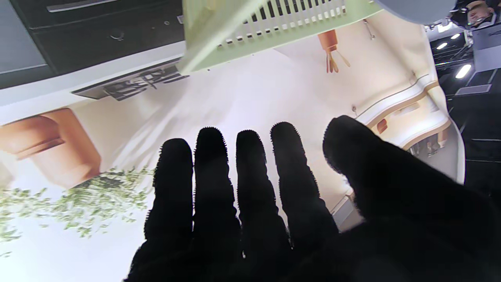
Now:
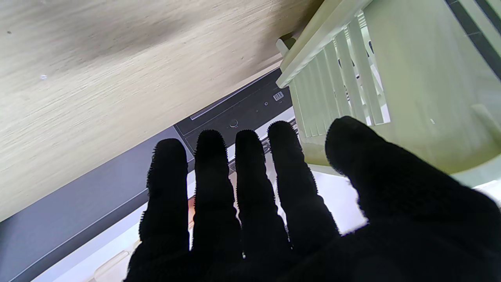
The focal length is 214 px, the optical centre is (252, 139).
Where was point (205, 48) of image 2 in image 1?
out of view
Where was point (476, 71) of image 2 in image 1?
out of view
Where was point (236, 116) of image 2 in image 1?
[122, 26]
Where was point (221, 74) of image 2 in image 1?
out of view
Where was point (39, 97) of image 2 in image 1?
out of view
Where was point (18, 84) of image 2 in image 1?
out of view
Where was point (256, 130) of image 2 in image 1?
[147, 50]
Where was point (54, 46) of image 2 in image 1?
out of view
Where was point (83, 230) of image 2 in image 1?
out of view
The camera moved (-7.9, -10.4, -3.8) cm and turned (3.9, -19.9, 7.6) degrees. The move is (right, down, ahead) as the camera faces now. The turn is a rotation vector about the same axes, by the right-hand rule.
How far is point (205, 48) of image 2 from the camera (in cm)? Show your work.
In image 1: out of view, so can't triangulate
Depth ≈ 23.6 cm
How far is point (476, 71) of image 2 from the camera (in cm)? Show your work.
In image 1: out of view, so can't triangulate
Depth ≈ 13.2 cm
